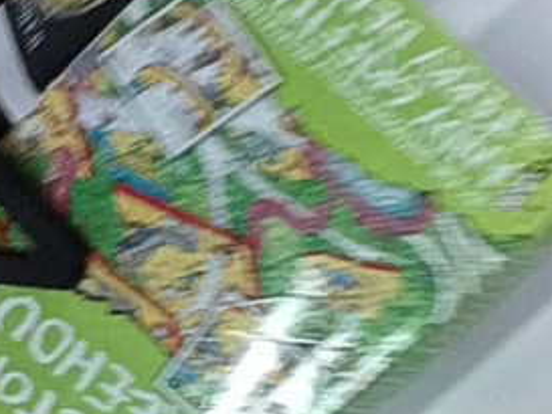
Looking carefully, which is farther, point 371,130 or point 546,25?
point 546,25

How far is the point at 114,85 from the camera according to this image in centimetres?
21.9

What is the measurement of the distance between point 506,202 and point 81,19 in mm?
365

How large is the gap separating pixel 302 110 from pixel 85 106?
2.77 inches

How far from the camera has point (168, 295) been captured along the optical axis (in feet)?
0.704

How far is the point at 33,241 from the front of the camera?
207 mm

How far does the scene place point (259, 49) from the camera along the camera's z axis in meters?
0.218

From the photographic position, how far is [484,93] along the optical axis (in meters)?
0.207

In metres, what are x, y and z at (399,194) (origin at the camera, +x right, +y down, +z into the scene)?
(0.037, -0.004, 0.206)

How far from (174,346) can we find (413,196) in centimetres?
8.7

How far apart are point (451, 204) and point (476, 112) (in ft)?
0.100

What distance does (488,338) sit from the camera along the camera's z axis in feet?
0.991

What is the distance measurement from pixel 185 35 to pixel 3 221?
83 millimetres

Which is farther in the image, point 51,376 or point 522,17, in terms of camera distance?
point 522,17

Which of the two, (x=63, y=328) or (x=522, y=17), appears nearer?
(x=63, y=328)

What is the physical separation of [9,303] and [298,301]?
0.315ft

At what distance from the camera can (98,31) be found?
45.7 centimetres

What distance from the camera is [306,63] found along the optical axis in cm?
21.6

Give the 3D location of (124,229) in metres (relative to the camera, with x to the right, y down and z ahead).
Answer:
(-0.048, 0.007, 0.216)

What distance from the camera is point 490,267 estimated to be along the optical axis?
192 mm

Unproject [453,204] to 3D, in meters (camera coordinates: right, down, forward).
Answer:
(0.052, -0.001, 0.200)
